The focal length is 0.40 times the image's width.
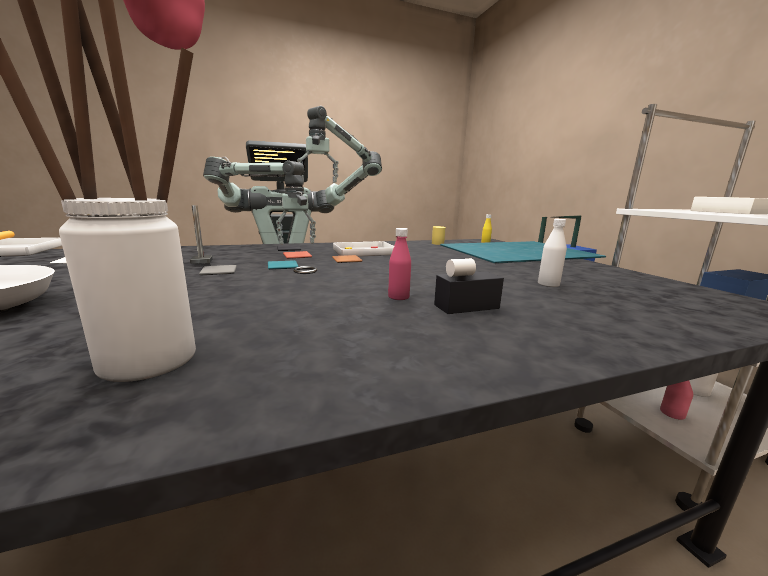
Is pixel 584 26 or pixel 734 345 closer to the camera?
pixel 734 345

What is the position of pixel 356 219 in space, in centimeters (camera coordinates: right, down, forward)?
(-29.6, -73.8, 354.3)

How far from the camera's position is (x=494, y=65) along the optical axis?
3164 mm

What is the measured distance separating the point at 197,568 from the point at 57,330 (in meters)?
0.753

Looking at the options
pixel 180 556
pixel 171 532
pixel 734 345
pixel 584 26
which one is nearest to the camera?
pixel 734 345

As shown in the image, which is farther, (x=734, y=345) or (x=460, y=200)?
(x=460, y=200)

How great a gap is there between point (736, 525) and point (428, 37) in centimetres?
399.7

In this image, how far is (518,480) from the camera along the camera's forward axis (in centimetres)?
117.4

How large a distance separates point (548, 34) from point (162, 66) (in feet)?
10.126

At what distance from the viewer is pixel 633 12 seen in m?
1.985

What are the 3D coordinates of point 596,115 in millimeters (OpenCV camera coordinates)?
(1452, -1179, 2246)

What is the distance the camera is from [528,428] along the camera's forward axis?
4.715 feet

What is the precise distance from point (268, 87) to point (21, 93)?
10.344ft

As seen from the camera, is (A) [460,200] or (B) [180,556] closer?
(B) [180,556]

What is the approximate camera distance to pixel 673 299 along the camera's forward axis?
2.684 feet

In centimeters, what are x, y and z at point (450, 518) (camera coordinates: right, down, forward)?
(20.8, 72.3, 103.0)

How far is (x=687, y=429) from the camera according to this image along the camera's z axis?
3.813 ft

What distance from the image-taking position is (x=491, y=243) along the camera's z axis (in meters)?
1.584

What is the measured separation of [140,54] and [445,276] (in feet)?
10.979

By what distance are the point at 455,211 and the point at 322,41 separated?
214.7cm

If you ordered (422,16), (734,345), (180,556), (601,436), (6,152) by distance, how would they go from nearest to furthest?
1. (734,345)
2. (180,556)
3. (601,436)
4. (6,152)
5. (422,16)

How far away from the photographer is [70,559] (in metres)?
0.888

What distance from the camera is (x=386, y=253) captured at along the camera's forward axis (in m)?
1.257
